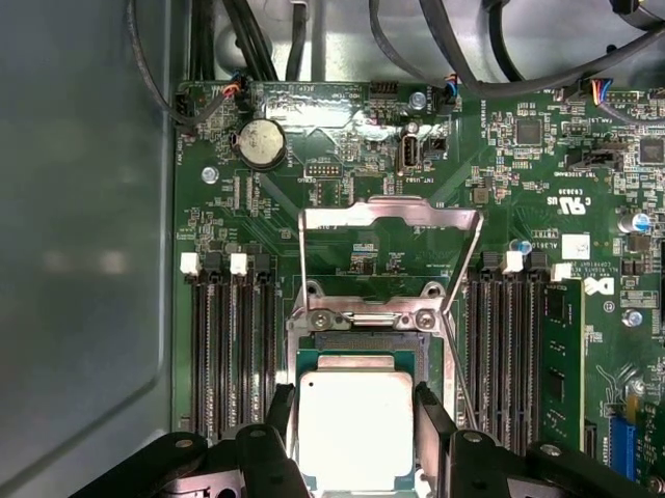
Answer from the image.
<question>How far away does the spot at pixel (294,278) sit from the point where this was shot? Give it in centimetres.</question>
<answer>18.7 cm</answer>
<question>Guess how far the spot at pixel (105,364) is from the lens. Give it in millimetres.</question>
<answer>135 mm</answer>
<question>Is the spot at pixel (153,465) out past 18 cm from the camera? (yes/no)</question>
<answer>no</answer>
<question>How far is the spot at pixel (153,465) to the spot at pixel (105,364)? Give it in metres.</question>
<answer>0.057 m</answer>
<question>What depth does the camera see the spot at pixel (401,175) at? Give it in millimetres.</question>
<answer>188 mm</answer>
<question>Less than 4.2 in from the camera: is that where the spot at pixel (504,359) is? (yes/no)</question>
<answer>no</answer>
